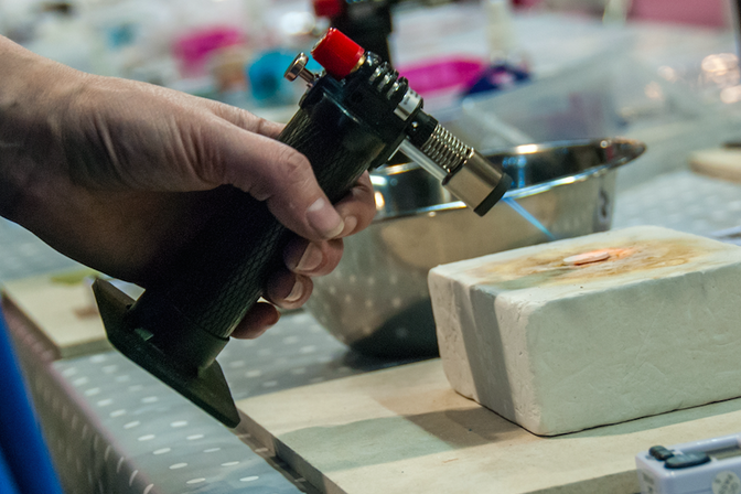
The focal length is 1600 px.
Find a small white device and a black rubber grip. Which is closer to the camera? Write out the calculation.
Small white device: at (715, 474), depth ≈ 55.6 cm
Black rubber grip: at (255, 234), depth ≈ 65.6 cm
Compare the depths: 55.6 < 65.6
Closer: small white device
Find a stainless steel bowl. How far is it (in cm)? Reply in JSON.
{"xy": [457, 232], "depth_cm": 75.7}
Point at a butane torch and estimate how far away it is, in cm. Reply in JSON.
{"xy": [259, 240], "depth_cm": 65.7}
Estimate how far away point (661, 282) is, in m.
0.63
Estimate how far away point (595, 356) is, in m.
0.63
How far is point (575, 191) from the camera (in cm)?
76.8
